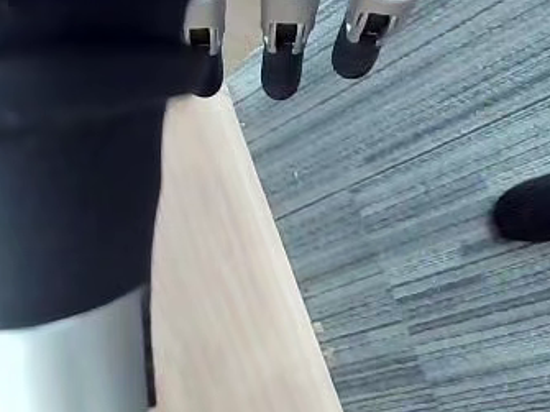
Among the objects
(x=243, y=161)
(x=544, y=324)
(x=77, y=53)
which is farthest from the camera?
(x=243, y=161)

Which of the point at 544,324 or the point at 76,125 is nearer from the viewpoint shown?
the point at 76,125

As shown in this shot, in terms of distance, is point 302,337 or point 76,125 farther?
point 302,337

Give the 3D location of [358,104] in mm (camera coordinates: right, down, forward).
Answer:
(99, -123, 618)

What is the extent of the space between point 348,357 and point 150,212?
60.8 centimetres

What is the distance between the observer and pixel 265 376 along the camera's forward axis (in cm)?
60.5

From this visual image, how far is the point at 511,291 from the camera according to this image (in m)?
0.55

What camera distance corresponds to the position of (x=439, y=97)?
0.58 m

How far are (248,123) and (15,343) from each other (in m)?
0.64

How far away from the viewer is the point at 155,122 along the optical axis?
6.0 cm

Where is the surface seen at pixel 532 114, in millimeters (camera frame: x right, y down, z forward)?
(258, -93, 541)

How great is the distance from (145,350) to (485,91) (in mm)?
565

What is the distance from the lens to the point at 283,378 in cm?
59.7

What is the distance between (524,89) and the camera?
0.55 meters

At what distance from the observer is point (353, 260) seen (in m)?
0.62

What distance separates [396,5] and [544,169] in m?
0.46

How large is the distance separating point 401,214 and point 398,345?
15.5cm

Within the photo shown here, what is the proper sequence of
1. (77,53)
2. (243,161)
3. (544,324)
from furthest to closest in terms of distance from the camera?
(243,161), (544,324), (77,53)

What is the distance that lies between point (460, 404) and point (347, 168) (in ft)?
0.97

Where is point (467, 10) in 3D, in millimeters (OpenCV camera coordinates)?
(203, -210, 565)

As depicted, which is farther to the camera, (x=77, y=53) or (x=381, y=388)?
(x=381, y=388)

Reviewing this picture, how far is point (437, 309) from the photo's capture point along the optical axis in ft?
1.92

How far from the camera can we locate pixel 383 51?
1.981 ft
